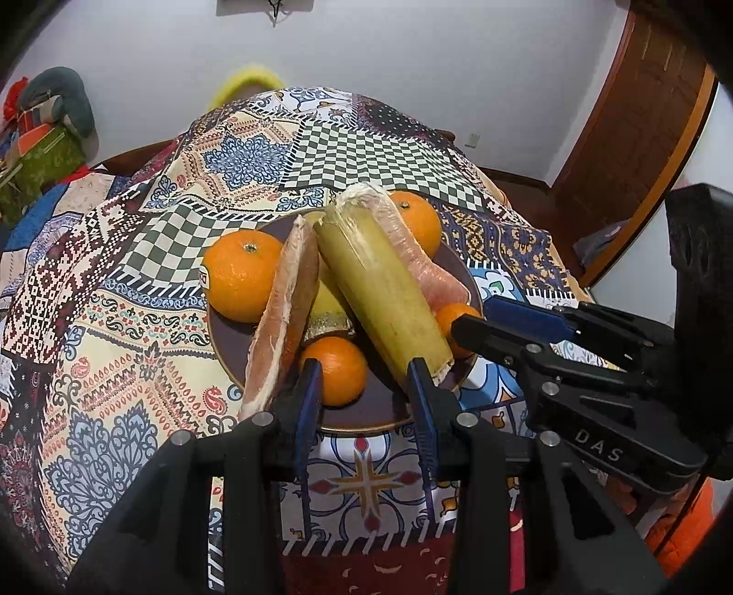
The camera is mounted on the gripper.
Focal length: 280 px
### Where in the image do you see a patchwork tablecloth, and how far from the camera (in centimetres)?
137,366, 13 centimetres

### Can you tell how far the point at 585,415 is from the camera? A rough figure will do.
6 centimetres.

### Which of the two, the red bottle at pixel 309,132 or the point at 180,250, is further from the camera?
Can't see any red bottle.

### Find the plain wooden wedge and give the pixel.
Not in the image.

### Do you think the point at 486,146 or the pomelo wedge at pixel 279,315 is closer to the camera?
The pomelo wedge at pixel 279,315.

